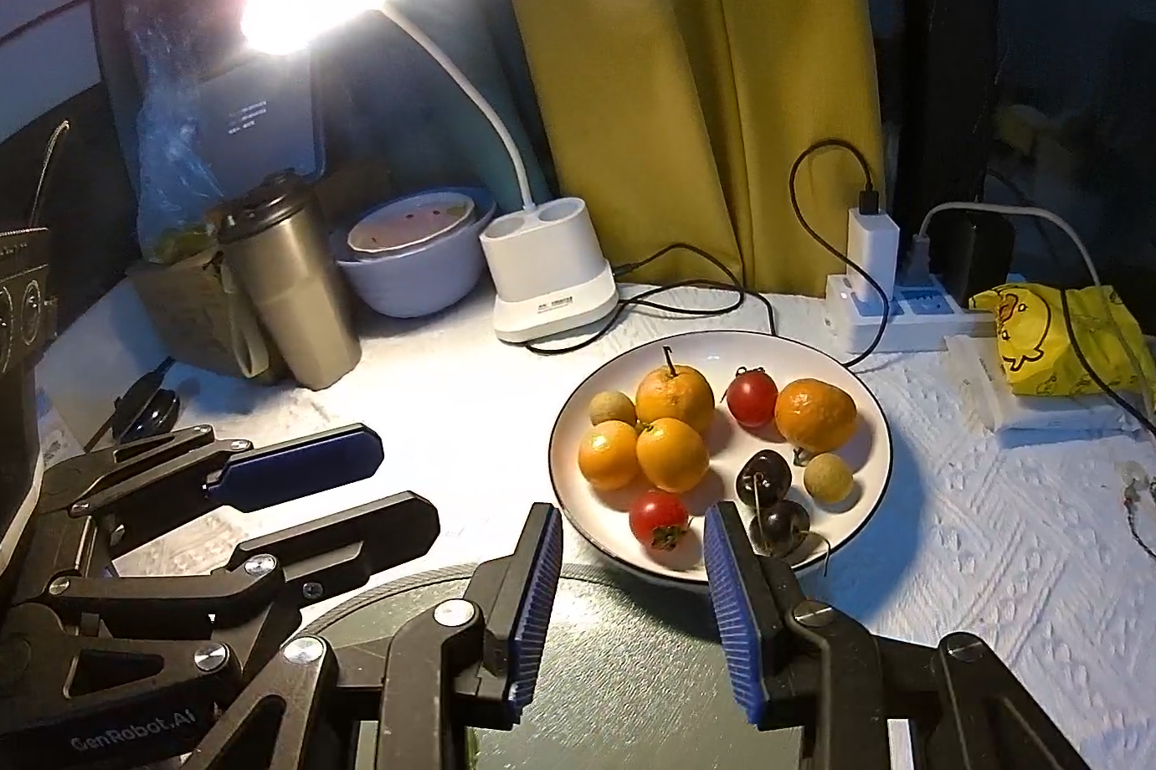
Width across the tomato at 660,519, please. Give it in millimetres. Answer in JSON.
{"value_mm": 26}
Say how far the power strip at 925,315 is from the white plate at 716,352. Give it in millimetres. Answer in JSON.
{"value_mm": 154}
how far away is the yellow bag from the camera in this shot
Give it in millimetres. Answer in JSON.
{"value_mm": 232}
